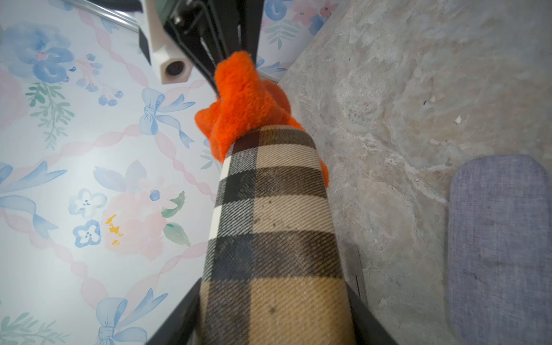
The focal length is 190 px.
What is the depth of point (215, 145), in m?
0.121
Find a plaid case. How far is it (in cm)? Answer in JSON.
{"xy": [274, 291], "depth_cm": 6.8}
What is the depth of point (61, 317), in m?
0.437
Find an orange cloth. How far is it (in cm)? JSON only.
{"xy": [251, 104], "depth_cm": 10.8}
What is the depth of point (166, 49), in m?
0.177
